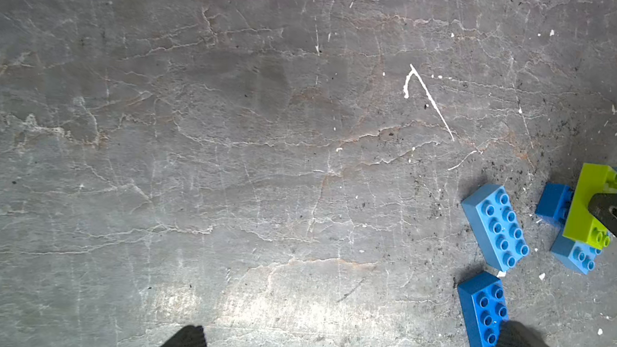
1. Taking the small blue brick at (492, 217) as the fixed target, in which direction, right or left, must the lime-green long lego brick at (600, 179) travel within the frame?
left
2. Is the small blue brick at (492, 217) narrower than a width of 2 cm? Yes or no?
no
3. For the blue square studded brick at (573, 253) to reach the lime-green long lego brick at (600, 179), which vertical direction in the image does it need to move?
up
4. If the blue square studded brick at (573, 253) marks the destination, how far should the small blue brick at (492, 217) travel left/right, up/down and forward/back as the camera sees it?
right by 9.3 cm, down by 3.7 cm, forward by 3.6 cm
